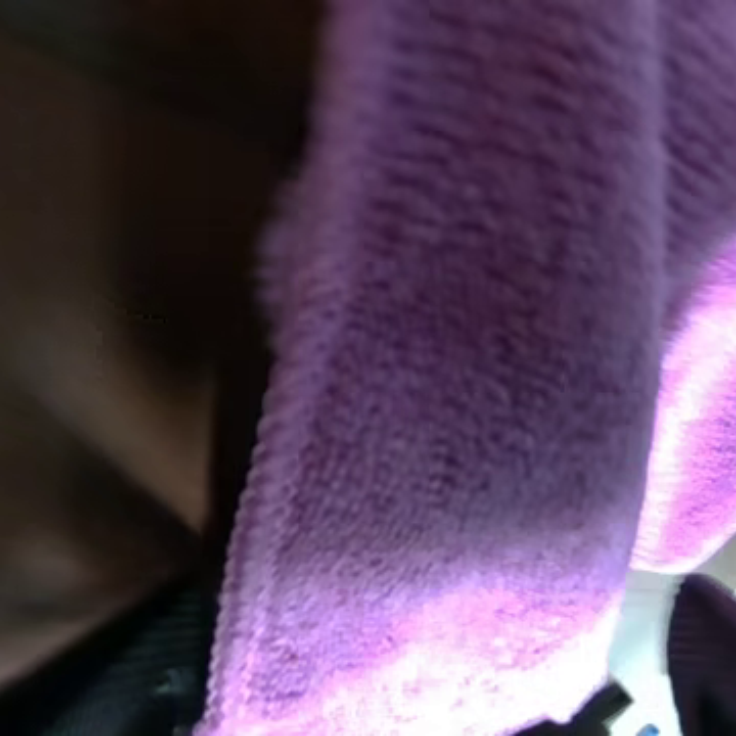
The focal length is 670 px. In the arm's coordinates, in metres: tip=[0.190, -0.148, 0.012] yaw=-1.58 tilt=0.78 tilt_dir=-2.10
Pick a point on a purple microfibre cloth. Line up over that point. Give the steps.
Purple microfibre cloth: at (577, 152)
Going straight down, the gripper lands at: (427, 604)
Gap right in the image ~ 0.015 m
Gap up in the image ~ 0.065 m
Image right, in the arm's axes = (cos(yaw), sin(yaw)) = (cos(-1.58), sin(-1.58)) = (-0.009, -1.000)
Image up, in the arm's axes = (-sin(yaw), cos(yaw)) = (1.000, -0.009)
Move = gap right * image right + gap up * image up = 0.015 * (-0.009, -1.000) + 0.065 * (1.000, -0.009) = (0.065, -0.016) m
Goal = tip + move = (0.190, -0.148) + (0.065, -0.016) = (0.255, -0.164) m
Distance to move = sqrt(0.065**2 + (-0.016)**2) = 0.067 m
Lined up before moving (within 0.02 m)? 0.067 >= 0.02, so no
